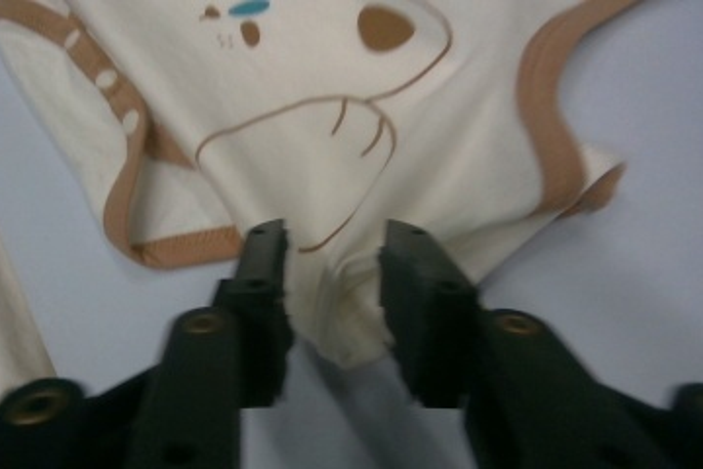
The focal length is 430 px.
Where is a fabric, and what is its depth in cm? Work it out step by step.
Pixel: (334, 116)
Opposite edges: (82, 182), (616, 182)
Size in pixels = 616 - 82 = 534 px
Physical size: about 17.0 cm
Distance = focal length * physical size / size in pixels = 430 * 17.0 / 534 = 13.7 cm
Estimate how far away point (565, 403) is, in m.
0.053
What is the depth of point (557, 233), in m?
0.122
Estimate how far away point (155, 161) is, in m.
0.148
